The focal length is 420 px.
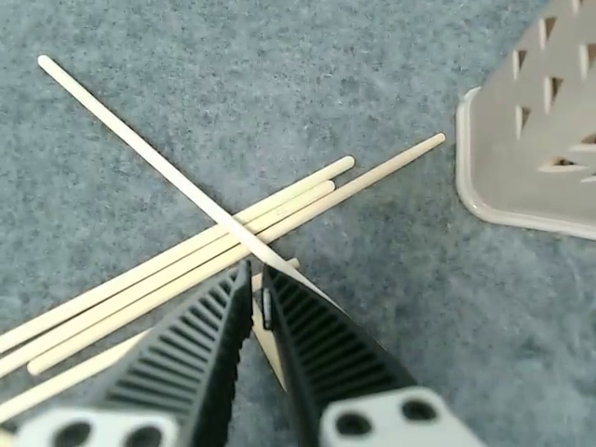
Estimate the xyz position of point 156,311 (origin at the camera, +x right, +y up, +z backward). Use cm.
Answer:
(-5.3, -3.3, -16.1)

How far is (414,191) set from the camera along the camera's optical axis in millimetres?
191

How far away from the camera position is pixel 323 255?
175mm

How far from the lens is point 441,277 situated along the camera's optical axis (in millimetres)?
179

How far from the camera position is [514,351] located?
0.17 meters

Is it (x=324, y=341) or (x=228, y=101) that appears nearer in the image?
(x=324, y=341)

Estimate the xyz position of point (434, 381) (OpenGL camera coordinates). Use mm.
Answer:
(53, -61, -164)

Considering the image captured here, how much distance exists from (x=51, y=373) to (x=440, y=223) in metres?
0.17

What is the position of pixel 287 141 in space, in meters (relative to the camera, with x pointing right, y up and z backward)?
(-0.004, 0.038, -0.192)

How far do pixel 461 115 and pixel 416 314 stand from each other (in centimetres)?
10.1

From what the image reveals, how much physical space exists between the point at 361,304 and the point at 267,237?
0.05 meters

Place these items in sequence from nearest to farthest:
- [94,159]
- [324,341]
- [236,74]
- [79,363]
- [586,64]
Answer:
[324,341] < [586,64] < [79,363] < [94,159] < [236,74]

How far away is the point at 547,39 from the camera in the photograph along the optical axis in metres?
0.15

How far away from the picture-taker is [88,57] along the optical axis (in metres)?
0.20

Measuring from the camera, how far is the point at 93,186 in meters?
0.17

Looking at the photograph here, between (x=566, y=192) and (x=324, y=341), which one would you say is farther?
(x=566, y=192)

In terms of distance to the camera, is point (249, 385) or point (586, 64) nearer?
point (586, 64)

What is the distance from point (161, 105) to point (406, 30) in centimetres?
13.3

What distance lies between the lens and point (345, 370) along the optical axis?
0.09 metres

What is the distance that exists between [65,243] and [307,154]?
0.11 meters

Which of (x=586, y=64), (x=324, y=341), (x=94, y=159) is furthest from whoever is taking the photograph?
(x=94, y=159)

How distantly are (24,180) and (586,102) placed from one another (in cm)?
20.4

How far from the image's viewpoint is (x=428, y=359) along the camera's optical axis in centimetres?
16.6
